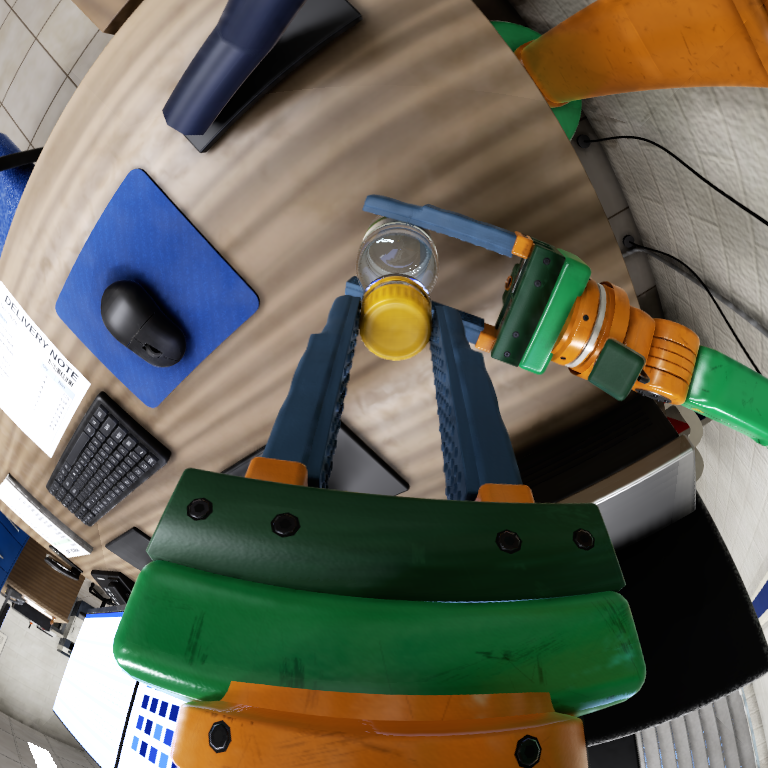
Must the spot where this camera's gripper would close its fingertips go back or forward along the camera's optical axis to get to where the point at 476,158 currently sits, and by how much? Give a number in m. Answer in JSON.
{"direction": "forward", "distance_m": 0.093}

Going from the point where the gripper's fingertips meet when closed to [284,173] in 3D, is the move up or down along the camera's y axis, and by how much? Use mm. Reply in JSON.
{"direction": "up", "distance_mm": 143}

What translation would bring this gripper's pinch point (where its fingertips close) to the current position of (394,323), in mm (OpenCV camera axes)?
(-1, 5, -12)

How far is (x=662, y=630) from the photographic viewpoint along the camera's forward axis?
313mm

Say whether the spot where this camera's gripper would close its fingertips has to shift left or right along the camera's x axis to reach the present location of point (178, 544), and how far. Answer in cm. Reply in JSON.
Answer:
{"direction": "left", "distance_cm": 3.8}

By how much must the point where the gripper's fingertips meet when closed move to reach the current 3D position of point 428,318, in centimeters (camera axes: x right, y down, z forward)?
(1.3, 0.3, -1.4)

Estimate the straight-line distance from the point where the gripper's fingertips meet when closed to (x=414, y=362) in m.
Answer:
0.208

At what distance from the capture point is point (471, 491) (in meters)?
0.080

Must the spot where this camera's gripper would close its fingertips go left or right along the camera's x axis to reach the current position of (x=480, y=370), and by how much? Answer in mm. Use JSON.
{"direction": "right", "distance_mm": 26}

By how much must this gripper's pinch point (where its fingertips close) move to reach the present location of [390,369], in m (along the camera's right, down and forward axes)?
(0.001, 0.015, 0.212)

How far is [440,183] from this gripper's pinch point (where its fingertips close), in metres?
0.174

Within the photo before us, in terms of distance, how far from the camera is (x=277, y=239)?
11.97 inches

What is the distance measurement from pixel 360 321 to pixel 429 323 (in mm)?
28

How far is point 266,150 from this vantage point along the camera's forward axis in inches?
10.18

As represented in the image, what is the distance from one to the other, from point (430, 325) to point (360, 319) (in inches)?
1.13

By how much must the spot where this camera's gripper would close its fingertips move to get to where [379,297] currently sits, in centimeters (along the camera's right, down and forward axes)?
(-0.7, -0.5, -1.7)

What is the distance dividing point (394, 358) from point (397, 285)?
31 mm

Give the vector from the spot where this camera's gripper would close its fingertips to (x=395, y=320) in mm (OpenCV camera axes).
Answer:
(-1, 3, -13)

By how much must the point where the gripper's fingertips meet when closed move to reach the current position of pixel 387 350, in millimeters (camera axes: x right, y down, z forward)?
(-4, 15, -5)

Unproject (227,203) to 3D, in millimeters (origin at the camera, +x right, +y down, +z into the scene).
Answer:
(-135, -156, 284)
